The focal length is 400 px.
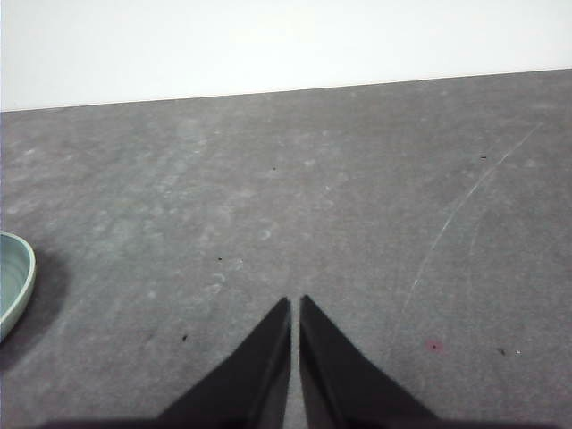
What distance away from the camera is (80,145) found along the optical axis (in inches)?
22.96

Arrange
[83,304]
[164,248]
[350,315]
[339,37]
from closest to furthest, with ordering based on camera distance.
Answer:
[350,315] < [83,304] < [164,248] < [339,37]

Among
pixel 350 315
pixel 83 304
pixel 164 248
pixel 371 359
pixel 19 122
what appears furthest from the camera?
pixel 19 122

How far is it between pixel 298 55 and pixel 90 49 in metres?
0.355

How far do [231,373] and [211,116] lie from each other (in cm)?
59.3

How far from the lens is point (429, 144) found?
47.5 centimetres

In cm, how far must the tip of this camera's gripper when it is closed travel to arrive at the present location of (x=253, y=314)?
15.9

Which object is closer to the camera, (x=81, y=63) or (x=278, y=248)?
(x=278, y=248)

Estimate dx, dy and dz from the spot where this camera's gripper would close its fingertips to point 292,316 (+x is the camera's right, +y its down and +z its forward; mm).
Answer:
(-1, 41, 151)

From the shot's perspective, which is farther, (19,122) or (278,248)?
(19,122)

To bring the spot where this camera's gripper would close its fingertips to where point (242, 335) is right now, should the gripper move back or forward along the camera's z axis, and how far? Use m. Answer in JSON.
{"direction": "forward", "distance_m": 0.137}

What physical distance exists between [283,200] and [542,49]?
1.715 feet

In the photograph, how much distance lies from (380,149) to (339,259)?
204 mm

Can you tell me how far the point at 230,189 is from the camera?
431 mm

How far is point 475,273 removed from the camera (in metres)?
0.293

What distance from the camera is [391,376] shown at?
0.759 feet

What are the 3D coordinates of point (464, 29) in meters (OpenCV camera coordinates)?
(0.264, -0.284, 0.626)

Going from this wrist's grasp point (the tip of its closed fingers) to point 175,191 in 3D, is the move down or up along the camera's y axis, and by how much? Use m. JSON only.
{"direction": "up", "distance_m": 0.053}

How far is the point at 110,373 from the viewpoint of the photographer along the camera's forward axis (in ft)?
0.815

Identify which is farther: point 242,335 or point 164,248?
point 164,248

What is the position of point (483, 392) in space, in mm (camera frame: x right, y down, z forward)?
(102, 97, 218)

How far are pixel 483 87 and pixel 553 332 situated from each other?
0.476m

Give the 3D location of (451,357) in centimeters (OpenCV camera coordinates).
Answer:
(9.3, 8.5, 23.8)

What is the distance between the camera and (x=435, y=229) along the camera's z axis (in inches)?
13.41

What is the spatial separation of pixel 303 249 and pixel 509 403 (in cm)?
17.5

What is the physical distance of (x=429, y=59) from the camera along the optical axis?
0.655 meters

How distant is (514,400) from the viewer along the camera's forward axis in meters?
0.213
